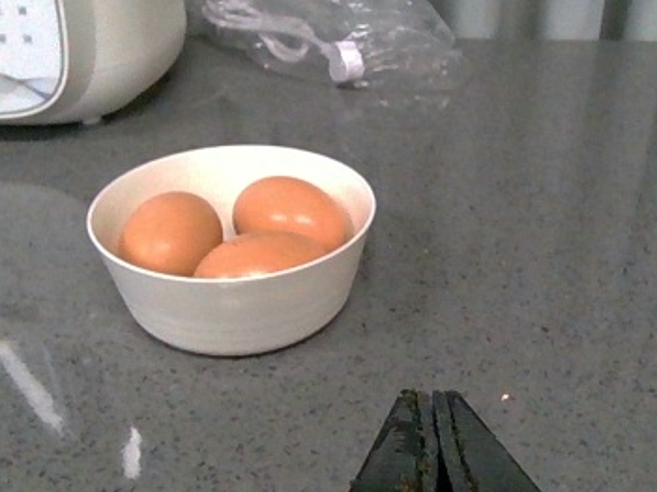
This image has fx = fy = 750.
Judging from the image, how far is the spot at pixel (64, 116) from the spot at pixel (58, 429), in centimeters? Around 27.7 cm.
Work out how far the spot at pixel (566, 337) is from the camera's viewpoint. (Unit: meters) Around 0.309 m.
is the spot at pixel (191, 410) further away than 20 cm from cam Yes.
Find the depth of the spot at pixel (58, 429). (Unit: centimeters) Around 26.8 cm.
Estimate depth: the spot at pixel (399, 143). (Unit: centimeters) Around 49.2 cm.
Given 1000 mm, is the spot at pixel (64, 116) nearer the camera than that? Yes.
